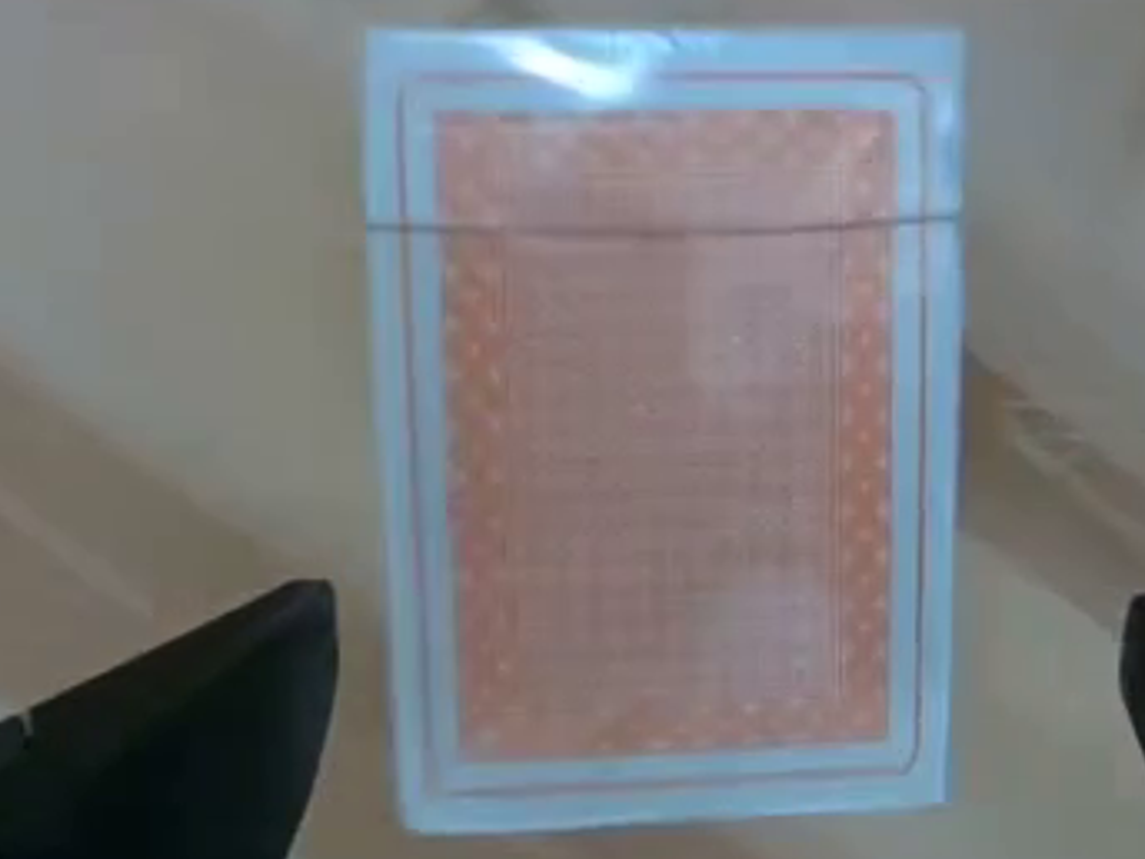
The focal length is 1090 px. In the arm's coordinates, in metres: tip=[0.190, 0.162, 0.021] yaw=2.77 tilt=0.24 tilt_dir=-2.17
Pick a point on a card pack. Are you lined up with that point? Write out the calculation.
Card pack: at (667, 417)
Going straight down, the gripper lands at: (719, 589)
Error right in the image ≈ -0.007 m
Error up in the image ≈ 0.020 m
Image right, in the arm's axes = (cos(yaw), sin(yaw)) = (cos(2.77), sin(2.77)) = (-0.932, 0.363)
Image up, in the arm's axes = (-sin(yaw), cos(yaw)) = (-0.363, -0.932)
Move = error right × image right + error up × image up = -0.007 × (-0.932, 0.363) + 0.020 × (-0.363, -0.932) = (-0.001, -0.021) m
Goal = tip + move = (0.190, 0.162) + (-0.001, -0.021) = (0.189, 0.141) m
Length of the move = √((-0.001)² + (-0.021)²) = 0.021 m
Lined up (within 0.02 m)? 0.021 ≥ 0.02, so no
